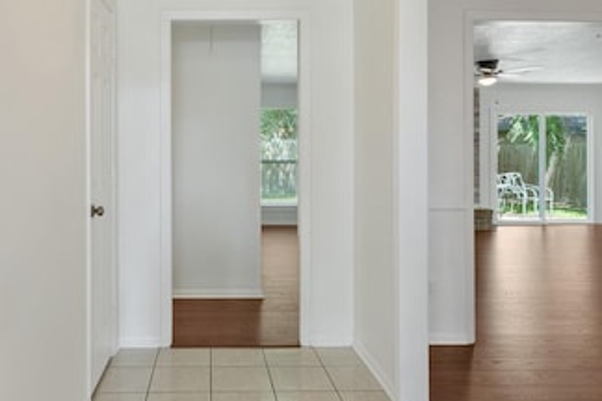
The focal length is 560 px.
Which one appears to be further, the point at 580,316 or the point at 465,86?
the point at 580,316

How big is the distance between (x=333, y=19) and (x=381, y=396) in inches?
89.5

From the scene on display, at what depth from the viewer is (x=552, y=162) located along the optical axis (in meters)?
11.1

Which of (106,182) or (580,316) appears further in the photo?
(580,316)

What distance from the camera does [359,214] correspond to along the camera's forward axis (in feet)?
11.6

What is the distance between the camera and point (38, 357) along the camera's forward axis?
182cm

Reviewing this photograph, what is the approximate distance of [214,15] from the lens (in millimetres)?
3484

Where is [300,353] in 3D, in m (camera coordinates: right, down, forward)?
(-0.02, 0.94, 3.54)

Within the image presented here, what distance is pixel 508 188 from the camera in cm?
1116

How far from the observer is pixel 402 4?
274 centimetres

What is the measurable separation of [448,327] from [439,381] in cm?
70

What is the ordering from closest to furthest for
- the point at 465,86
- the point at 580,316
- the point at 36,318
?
1. the point at 36,318
2. the point at 465,86
3. the point at 580,316

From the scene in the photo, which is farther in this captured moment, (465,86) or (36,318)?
(465,86)

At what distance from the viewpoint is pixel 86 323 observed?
100 inches

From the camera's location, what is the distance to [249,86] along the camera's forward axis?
4774 millimetres

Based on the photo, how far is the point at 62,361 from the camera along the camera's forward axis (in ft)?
7.01

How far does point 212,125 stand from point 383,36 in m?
2.18

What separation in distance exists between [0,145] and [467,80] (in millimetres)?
3104

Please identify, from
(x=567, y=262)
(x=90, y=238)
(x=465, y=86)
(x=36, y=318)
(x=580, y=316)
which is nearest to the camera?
(x=36, y=318)

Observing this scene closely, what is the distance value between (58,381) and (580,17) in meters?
3.87

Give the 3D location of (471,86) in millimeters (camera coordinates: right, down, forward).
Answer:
(1111, -769, 3842)

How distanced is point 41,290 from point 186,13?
221 centimetres

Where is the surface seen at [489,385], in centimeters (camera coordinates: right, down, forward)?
(99, 99, 320)
